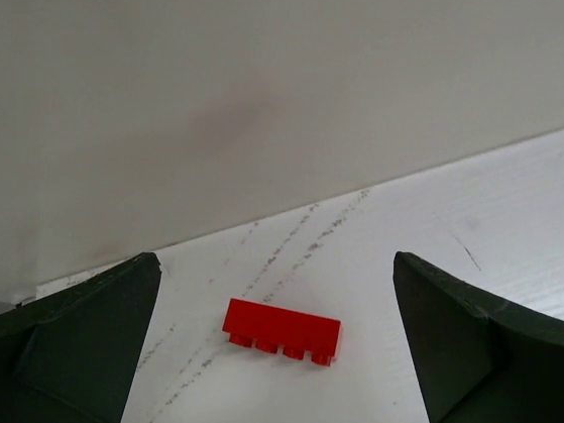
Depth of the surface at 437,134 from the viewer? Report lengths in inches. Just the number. 9.0
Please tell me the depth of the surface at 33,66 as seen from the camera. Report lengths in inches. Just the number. 5.1
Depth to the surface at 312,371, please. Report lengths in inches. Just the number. 9.0
